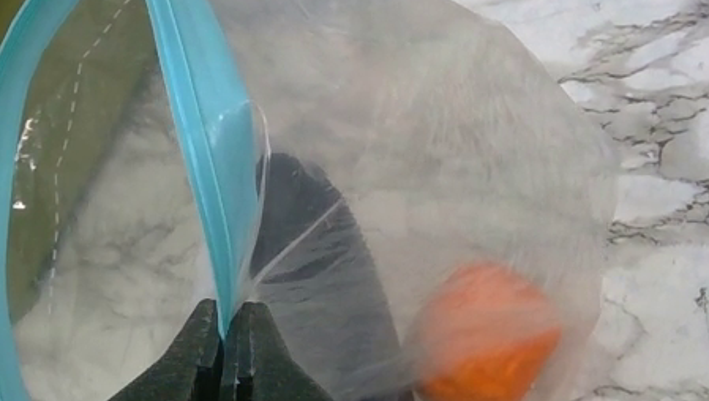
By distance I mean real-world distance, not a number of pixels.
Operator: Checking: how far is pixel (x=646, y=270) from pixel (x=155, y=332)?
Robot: ~288 millimeters
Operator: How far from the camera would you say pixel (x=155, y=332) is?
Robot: ~434 millimeters
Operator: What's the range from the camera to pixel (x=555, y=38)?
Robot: ~401 millimeters
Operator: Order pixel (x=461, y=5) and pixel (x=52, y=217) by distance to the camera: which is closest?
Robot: pixel (x=461, y=5)
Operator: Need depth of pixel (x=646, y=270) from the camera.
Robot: ~338 millimeters
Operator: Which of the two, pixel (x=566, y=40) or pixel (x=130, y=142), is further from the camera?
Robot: pixel (x=130, y=142)
